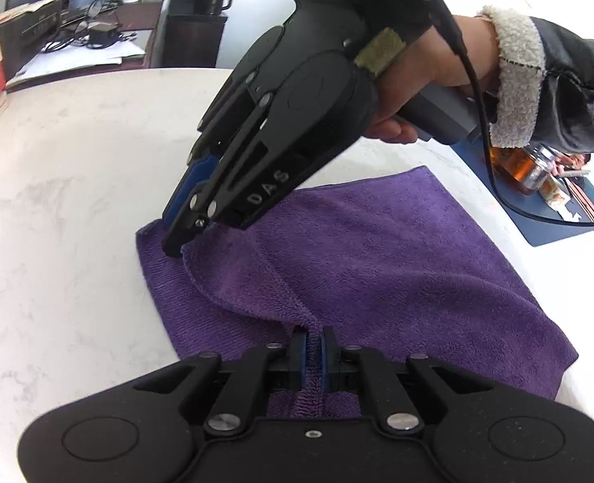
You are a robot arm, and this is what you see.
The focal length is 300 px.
<question>Estimate the camera's range to pixel [507, 338]. In centimetres, please.</question>
<answer>Approximately 19.4 centimeters.</answer>
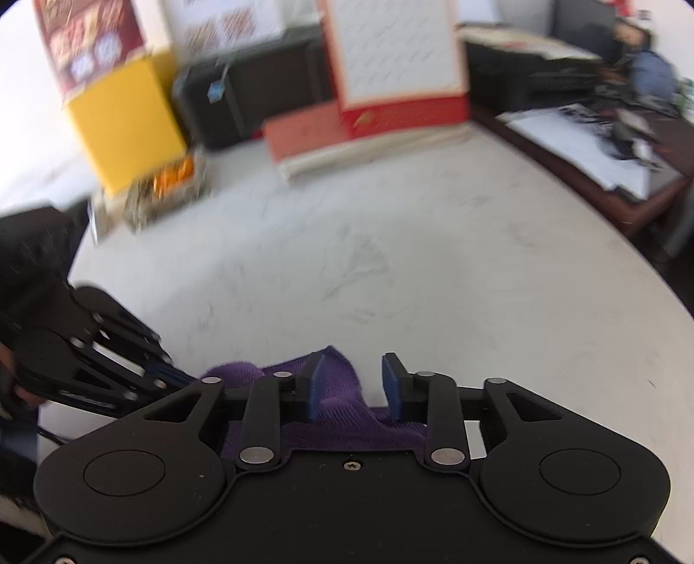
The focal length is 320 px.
<question>Estimate the camera's range to pixel [289, 204]. In centimetres, please.</question>
<answer>Approximately 35.6 centimeters.</answer>
